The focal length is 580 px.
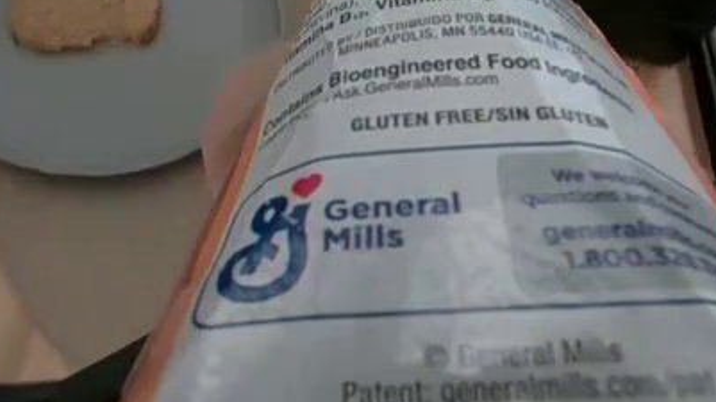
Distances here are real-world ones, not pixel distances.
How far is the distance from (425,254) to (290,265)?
0.046 feet

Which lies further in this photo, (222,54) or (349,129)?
(222,54)

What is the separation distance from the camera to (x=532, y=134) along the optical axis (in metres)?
0.066

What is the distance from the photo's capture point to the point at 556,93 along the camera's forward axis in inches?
2.75

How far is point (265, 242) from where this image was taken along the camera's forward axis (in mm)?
64

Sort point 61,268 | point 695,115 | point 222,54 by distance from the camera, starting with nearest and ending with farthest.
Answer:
point 61,268, point 222,54, point 695,115

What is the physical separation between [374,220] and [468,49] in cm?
2.9

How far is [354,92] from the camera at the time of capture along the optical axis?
7.5cm

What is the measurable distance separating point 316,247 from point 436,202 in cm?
1.3

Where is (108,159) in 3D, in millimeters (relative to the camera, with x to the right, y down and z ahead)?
(-172, -29, 405)

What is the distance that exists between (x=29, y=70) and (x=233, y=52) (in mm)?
146

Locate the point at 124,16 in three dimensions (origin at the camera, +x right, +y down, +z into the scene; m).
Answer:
(-0.181, -0.143, 0.449)

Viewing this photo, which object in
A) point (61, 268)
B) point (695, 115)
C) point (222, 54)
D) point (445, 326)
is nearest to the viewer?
point (445, 326)

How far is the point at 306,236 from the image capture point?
6.2cm

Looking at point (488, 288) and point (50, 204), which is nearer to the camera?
point (488, 288)

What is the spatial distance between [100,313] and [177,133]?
13.4cm

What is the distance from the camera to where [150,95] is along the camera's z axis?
43.6 cm

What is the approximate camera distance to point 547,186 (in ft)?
0.202

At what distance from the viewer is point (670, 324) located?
0.168 feet

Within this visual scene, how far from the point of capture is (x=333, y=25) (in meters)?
0.087

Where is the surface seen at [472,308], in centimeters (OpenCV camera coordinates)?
(1.1, 1.0, 5.4)

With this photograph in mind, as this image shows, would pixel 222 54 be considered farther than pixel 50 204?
Yes
